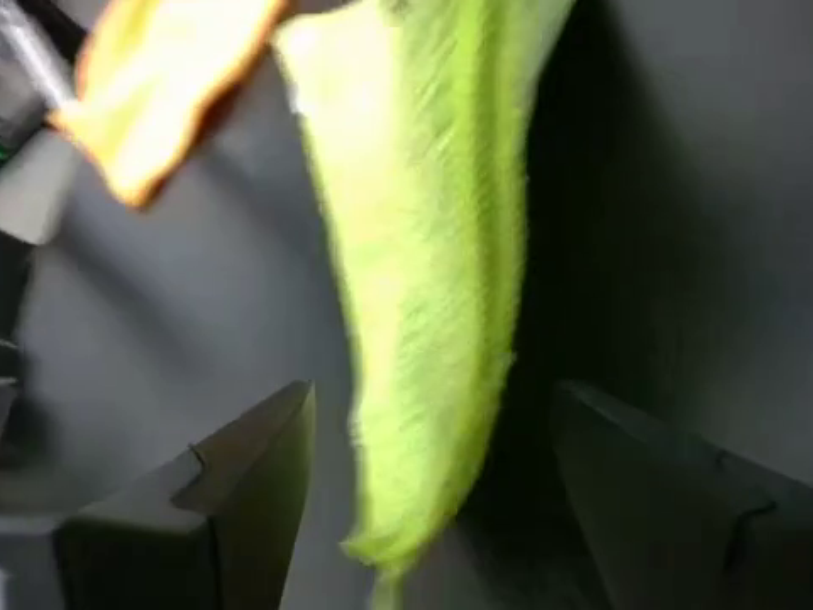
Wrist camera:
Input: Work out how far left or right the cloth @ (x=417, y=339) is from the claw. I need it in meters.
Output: left: 0.003 meters
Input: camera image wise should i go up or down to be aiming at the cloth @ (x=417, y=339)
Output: up
